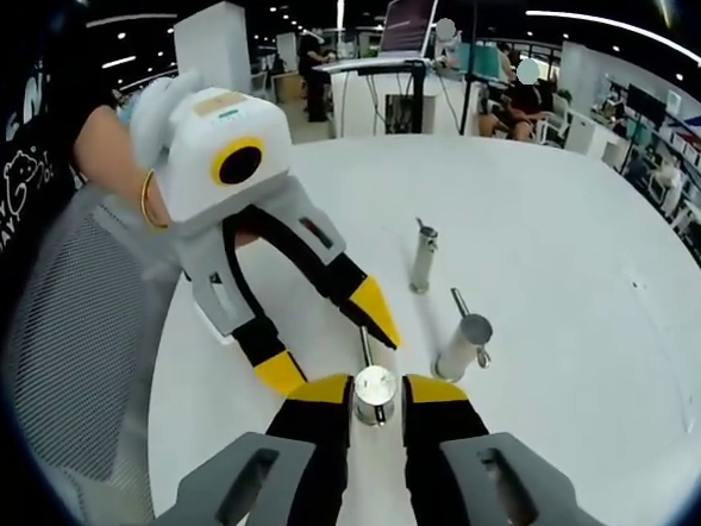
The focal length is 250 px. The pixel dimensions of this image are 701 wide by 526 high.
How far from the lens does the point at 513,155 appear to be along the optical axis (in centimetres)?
43.0

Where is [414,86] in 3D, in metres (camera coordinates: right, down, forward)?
(0.196, -0.564, 0.641)

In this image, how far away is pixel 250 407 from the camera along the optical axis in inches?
5.94

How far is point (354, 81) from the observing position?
1.459 meters

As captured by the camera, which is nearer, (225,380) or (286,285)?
(225,380)

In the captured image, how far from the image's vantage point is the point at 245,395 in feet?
0.516

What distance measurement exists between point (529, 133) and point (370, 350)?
2245 mm

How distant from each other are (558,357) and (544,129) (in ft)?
8.199

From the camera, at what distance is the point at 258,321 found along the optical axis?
122mm

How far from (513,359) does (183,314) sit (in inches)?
11.82

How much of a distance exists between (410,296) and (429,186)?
0.637ft

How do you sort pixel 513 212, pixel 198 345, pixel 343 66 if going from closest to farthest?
pixel 198 345
pixel 513 212
pixel 343 66

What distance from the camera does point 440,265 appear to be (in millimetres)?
231

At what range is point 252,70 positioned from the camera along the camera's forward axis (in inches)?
128.35

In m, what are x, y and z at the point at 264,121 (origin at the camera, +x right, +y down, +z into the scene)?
(-0.038, -0.060, 0.092)

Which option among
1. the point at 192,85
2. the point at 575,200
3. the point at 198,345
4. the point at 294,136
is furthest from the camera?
the point at 294,136

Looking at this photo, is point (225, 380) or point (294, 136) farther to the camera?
point (294, 136)

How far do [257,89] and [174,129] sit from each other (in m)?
4.275

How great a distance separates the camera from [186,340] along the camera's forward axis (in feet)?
0.621

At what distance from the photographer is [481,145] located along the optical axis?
1.499 feet

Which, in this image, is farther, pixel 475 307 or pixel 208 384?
pixel 475 307

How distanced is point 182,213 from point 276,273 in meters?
0.145

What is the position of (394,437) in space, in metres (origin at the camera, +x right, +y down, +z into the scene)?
(0.027, 0.113, 0.134)
